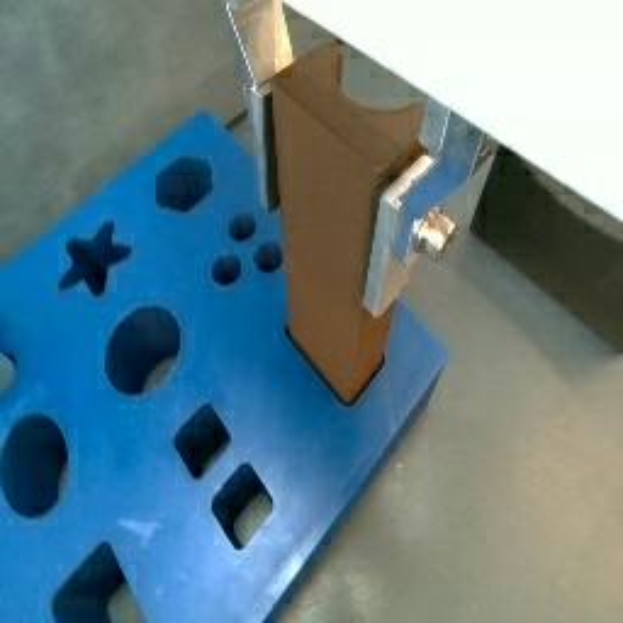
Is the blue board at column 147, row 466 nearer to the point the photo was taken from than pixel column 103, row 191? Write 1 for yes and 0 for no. 1
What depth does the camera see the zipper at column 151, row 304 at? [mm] not in the image
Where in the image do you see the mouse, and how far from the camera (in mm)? mouse not visible
